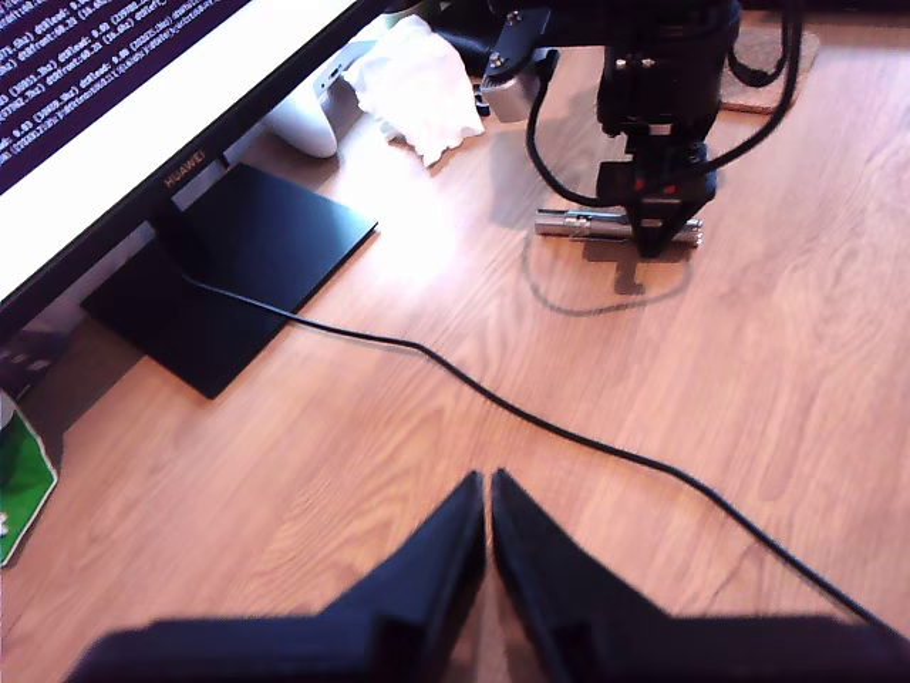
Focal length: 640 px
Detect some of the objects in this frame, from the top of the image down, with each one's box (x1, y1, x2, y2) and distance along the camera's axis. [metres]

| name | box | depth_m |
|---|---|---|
| black computer monitor | [0, 0, 388, 374] | 0.358 |
| crumpled white tissue | [344, 16, 483, 166] | 0.535 |
| brown cork coaster | [721, 26, 820, 114] | 0.514 |
| white game controller | [263, 40, 374, 158] | 0.548 |
| green card | [0, 393, 57, 566] | 0.428 |

